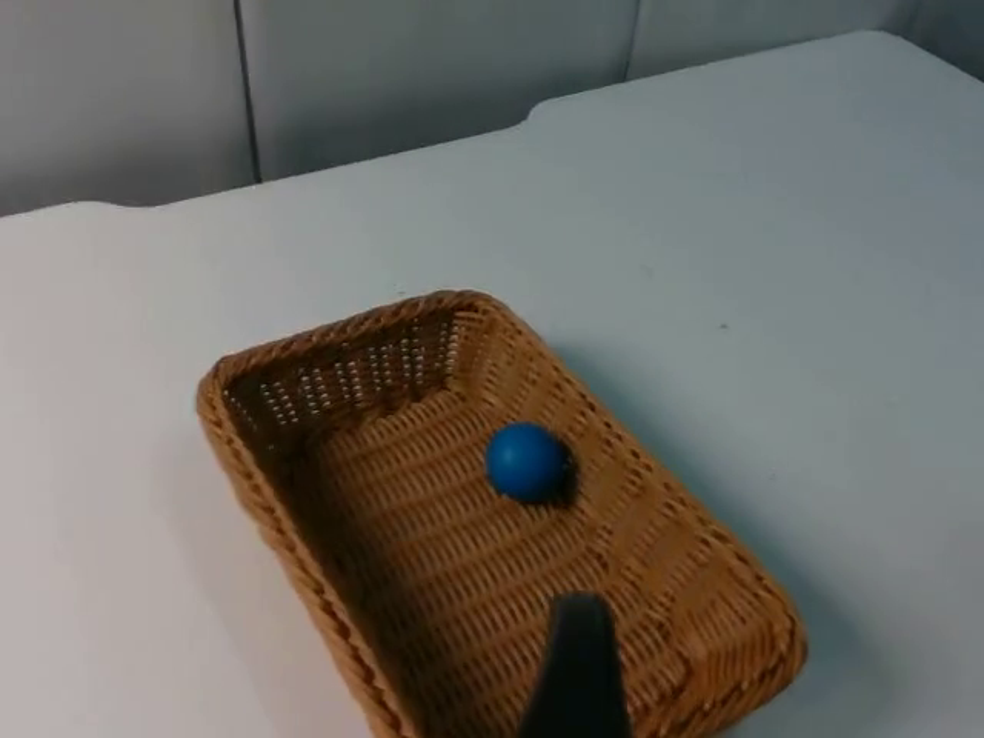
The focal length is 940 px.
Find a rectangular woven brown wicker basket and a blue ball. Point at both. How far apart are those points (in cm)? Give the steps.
Rectangular woven brown wicker basket: pixel (349, 426), depth ≈ 57.0 cm
Blue ball: pixel (525, 457), depth ≈ 51.7 cm
Difference in the image plane ≈ 10.6 cm
Depth difference = 57.0 - 51.7 = 5.3 cm
Straight-line distance = sqrt(difference in the image plane^2 + depth difference^2) = sqrt(10.6^2 + 5.3^2) = 11.9 cm
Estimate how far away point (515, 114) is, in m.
0.944
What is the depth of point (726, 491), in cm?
57.6
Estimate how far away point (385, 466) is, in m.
0.552
